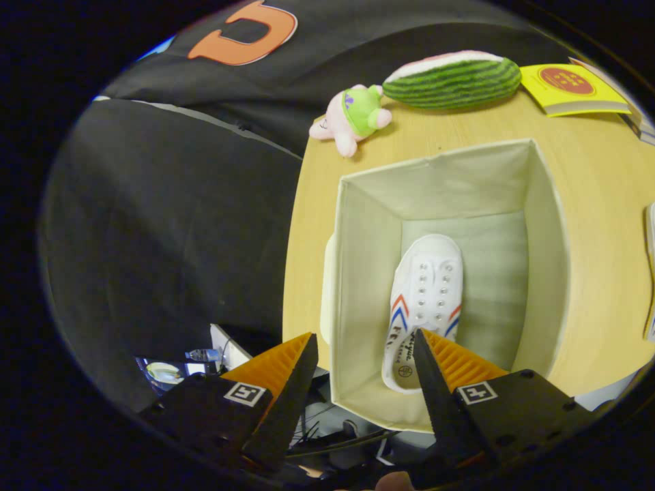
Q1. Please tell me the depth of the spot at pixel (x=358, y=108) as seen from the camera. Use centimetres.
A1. 38.2 centimetres

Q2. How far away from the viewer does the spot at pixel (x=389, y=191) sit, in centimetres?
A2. 24.1 centimetres

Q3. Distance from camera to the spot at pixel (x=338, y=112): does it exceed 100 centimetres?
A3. No

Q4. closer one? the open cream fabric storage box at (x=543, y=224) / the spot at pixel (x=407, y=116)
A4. The open cream fabric storage box at (x=543, y=224)

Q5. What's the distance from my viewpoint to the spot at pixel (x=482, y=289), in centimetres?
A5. 24.4 centimetres

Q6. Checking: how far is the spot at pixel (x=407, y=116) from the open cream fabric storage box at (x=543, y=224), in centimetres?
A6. 42.3 centimetres

